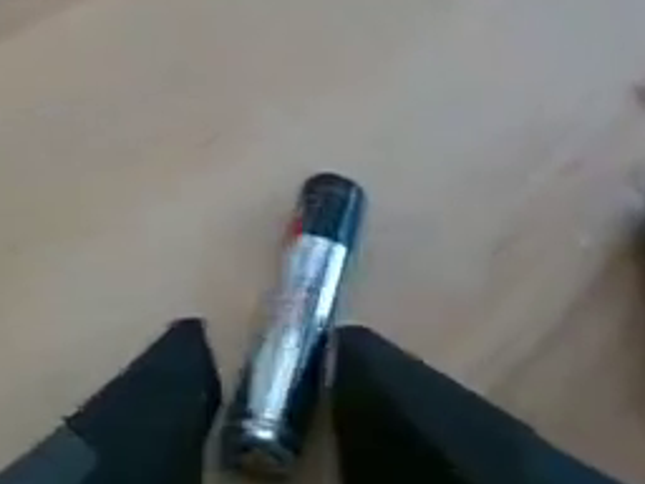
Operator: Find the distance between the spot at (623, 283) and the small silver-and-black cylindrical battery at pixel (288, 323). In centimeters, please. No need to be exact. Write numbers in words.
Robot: Five centimetres.
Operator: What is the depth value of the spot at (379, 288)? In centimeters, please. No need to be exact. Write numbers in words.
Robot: Twelve centimetres.
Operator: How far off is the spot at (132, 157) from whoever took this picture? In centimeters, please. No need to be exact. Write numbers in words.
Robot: Twelve centimetres.
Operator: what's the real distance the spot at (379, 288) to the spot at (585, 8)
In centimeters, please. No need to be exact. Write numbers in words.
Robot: Seven centimetres.
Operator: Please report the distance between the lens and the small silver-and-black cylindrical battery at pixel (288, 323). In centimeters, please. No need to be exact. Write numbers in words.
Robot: Ten centimetres.
